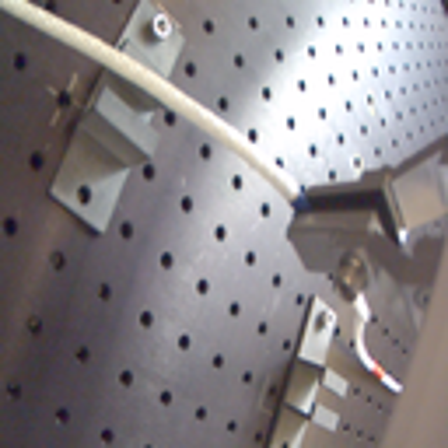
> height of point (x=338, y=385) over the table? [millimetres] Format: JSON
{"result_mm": 28}
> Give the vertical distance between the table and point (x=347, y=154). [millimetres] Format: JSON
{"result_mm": 0}
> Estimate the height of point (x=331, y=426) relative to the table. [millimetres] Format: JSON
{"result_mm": 29}
